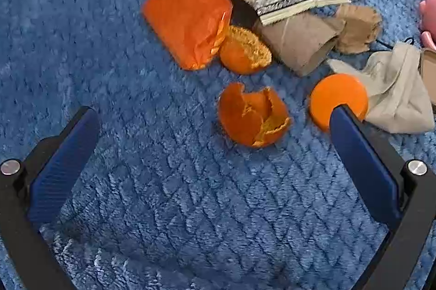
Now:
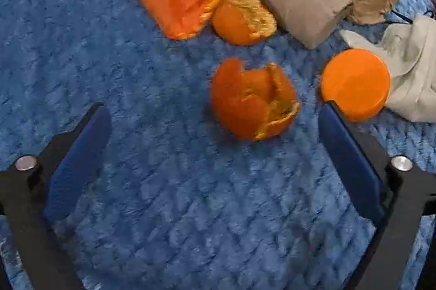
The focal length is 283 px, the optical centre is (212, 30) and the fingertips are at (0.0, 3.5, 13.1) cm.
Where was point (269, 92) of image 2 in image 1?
[266, 110]
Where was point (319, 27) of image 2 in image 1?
[307, 57]
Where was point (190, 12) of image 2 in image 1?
[201, 47]
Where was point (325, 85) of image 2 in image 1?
[313, 104]
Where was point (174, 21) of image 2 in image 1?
[188, 55]
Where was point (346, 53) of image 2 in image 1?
[331, 78]
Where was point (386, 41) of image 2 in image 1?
[369, 67]
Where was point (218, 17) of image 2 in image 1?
[224, 51]
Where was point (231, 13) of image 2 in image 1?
[235, 48]
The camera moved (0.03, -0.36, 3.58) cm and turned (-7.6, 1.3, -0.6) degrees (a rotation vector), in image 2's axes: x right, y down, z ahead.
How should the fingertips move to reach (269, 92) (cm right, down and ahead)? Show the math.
In image 1: (266, 110)
Lens distortion: too large to triangulate
Depth by eye ≈ 12.6 cm
Right of the camera ≈ 2.6 cm
Down from the camera ≈ 2.9 cm
Offset = (right, down, depth) − fingertips = (2.6, 2.9, 12.6) − (0.0, 3.5, 13.1) = (2.6, -0.6, -0.5) cm
Between the fingers? maybe
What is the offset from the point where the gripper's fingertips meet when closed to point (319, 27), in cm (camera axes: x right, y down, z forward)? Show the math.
In image 1: (307, 57)
Lens distortion: small
Corrected for the turn = (307, 57) rotated by (7.6, -1.3, 0.6) degrees = (299, 20)
Shift in x = 299 − 319 = -20 px
Pixels from centre = 299 − 212 = 87 px
Depth = (focal length × move right − pixels from centre × move ahead) ÷ shift = (283 × 0.03 − 87 × 3.58) ÷ (-20) = (8.49 − 311.46) ÷ (-20) = -302.97 ÷ (-20) = 15.1 cm
Right of the camera ≈ 6.0 cm
Down from the camera ≈ -0.2 cm
Offset = (right, down, depth) − fingertips = (6.0, -0.2, 15.1) − (0.0, 3.5, 13.1) = (6.0, -3.7, 2.0) cm
Between the fingers? no
